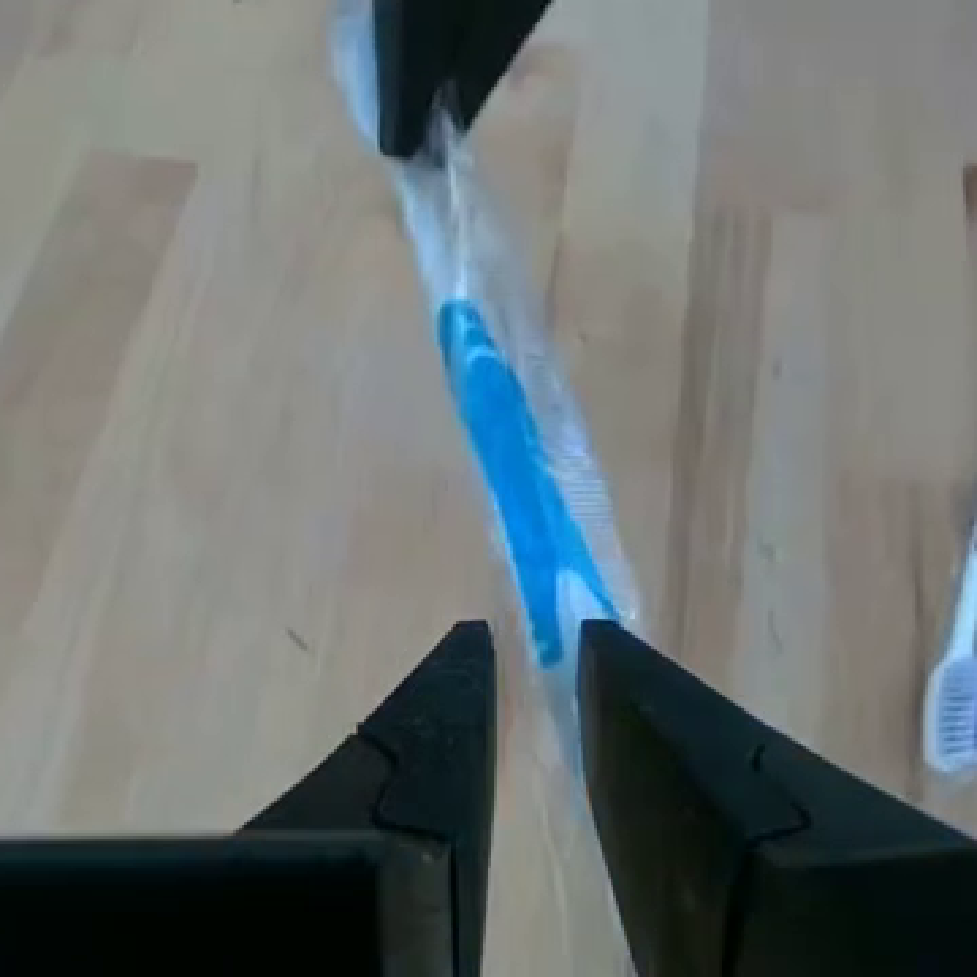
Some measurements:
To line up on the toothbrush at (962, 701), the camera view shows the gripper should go down.
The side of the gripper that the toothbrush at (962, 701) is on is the right.
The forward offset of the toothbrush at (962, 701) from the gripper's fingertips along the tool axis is 0.100 m.
